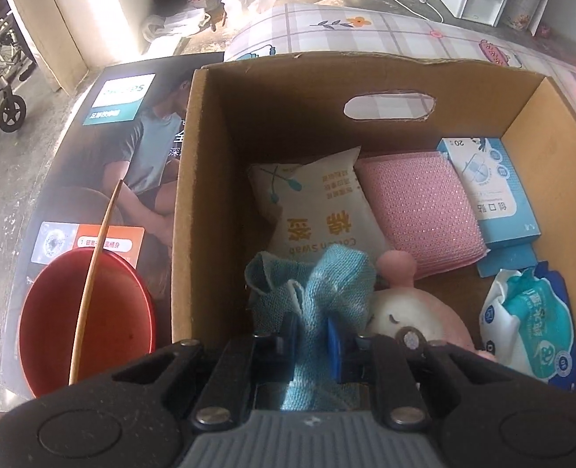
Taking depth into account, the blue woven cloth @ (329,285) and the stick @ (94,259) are 202 mm apart.
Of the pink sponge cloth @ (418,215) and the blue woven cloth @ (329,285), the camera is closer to the blue woven cloth.
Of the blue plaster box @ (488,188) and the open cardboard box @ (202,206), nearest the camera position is the open cardboard box.
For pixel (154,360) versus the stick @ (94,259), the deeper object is the stick @ (94,259).
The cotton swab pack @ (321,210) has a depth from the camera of 230 mm.
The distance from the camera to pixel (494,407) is 55 mm.
